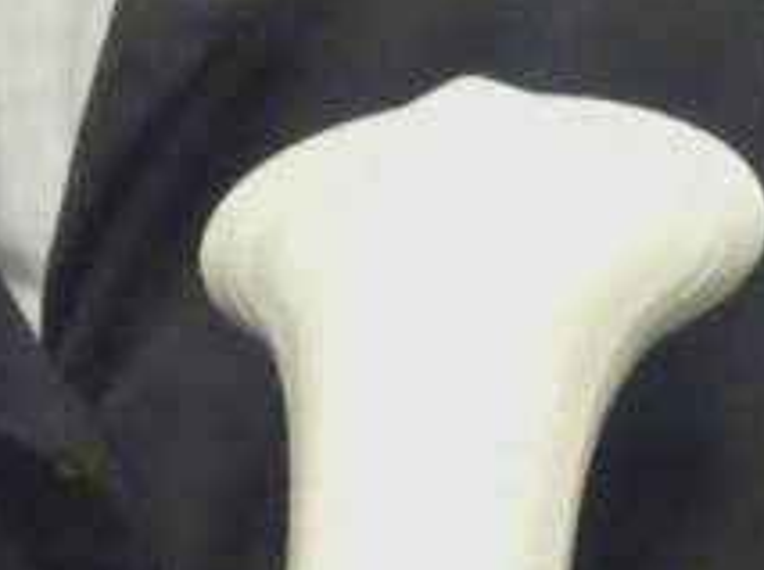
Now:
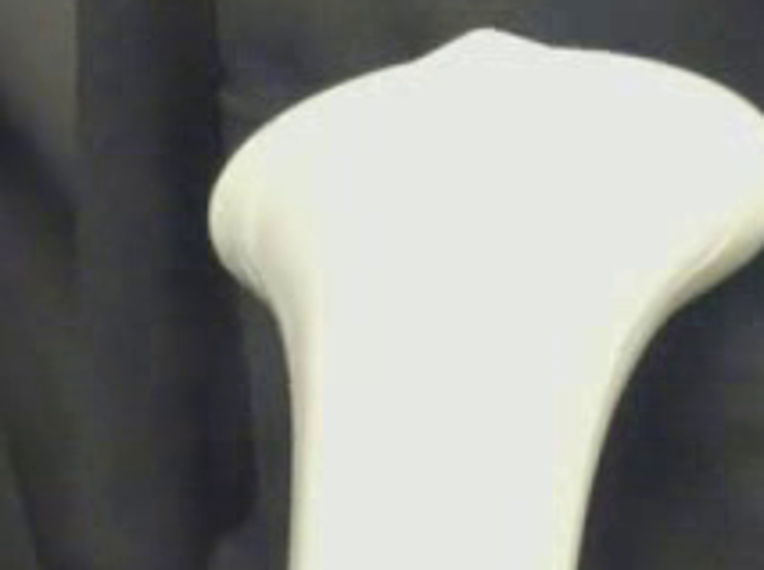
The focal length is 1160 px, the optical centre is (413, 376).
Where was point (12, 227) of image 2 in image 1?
out of view
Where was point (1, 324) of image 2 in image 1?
out of view
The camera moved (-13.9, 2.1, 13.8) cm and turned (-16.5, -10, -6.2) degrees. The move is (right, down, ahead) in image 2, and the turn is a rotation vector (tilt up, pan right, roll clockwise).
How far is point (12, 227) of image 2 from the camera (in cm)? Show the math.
Match in image 1: out of view, so can't triangulate
Estimated depth: about 81.7 cm
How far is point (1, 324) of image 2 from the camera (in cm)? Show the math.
Match in image 1: out of view, so can't triangulate
Estimated depth: about 86.0 cm
